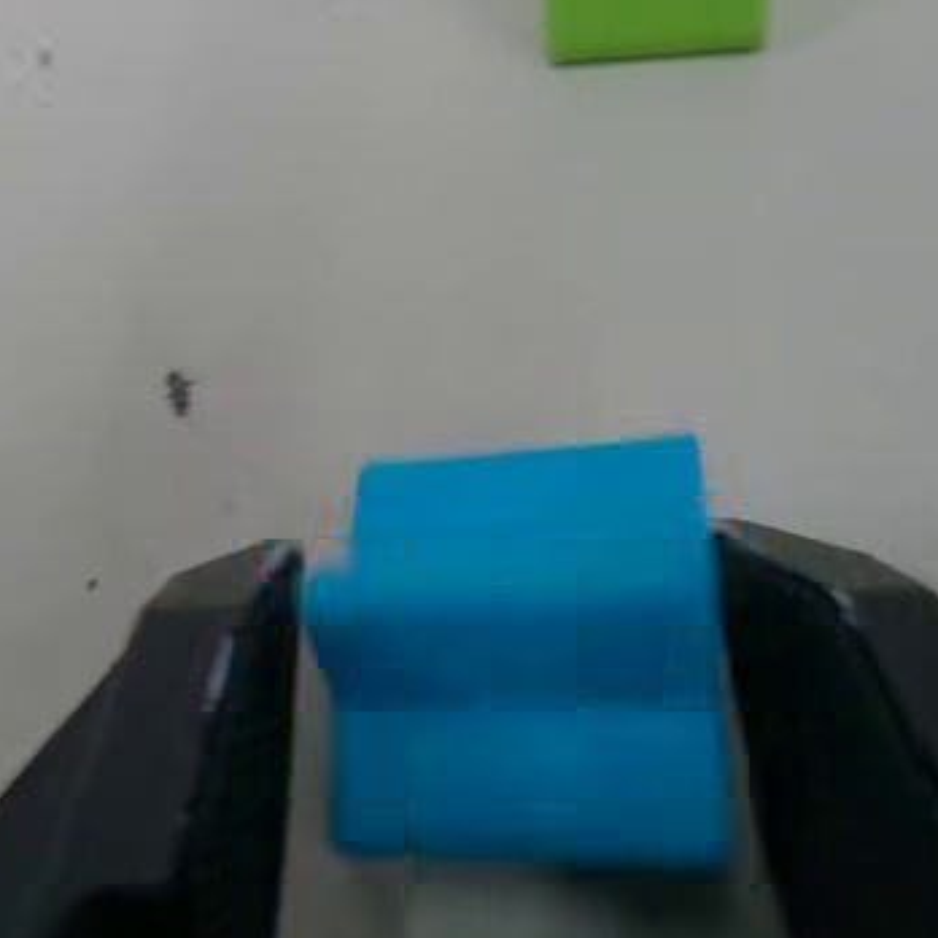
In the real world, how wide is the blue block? I'd put it at 0.032 m.
